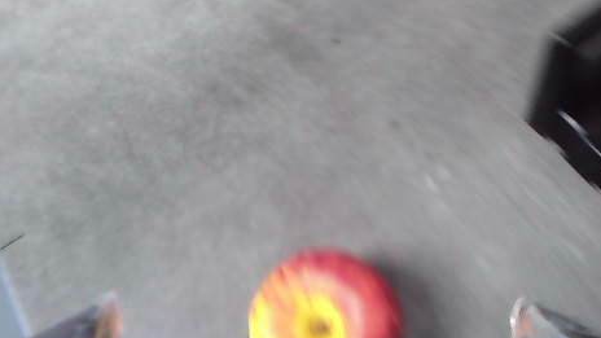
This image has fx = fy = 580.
The apple is located 11.6 cm from the end effector's fingertips.
